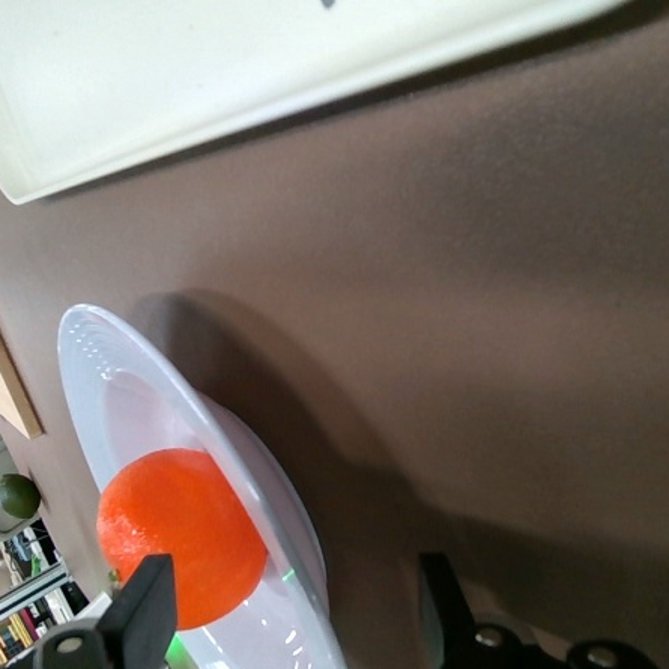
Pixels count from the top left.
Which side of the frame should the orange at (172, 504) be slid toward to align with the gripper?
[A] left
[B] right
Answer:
B
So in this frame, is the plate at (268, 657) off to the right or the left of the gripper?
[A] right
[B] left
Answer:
B
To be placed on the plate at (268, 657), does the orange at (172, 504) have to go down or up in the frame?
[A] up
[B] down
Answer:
B
